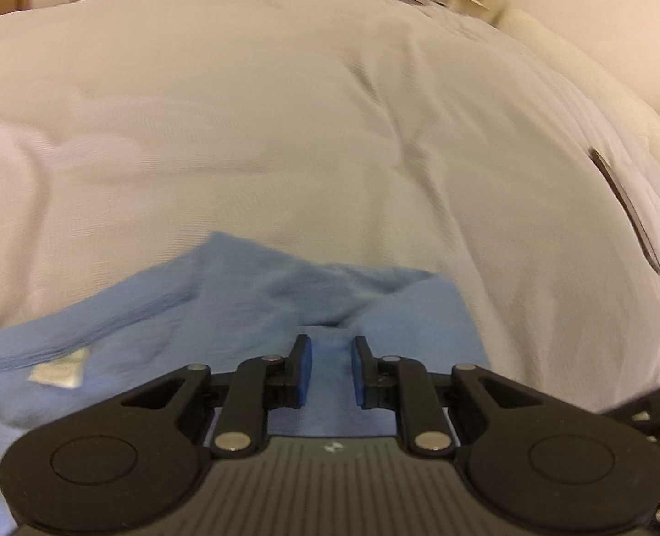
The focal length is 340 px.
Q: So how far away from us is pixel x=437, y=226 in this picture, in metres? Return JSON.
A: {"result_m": 0.236}
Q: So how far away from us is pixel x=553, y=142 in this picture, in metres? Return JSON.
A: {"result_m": 0.289}
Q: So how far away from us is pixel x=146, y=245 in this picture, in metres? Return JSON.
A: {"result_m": 0.168}
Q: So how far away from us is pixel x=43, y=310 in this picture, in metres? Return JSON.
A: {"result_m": 0.130}
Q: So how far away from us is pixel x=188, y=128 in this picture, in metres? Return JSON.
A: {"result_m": 0.234}
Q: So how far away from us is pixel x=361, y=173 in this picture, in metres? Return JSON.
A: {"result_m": 0.248}
